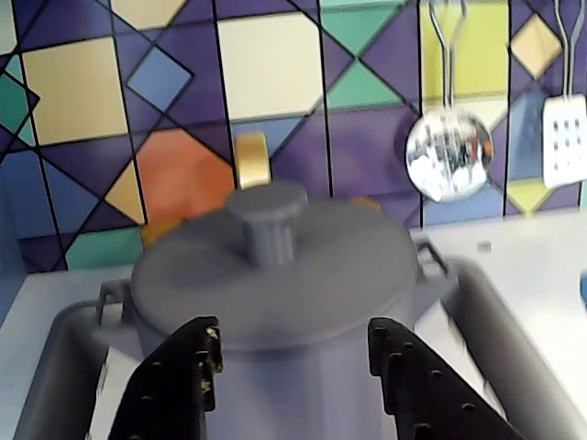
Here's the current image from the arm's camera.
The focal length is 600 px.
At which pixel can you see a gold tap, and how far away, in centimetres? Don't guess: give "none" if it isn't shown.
252,161, 28.5 centimeters
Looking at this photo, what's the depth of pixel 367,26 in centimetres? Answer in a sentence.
Pixel 367,26 has a depth from the camera of 32.1 centimeters.
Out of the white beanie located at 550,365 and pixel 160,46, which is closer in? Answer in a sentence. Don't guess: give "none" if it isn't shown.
none
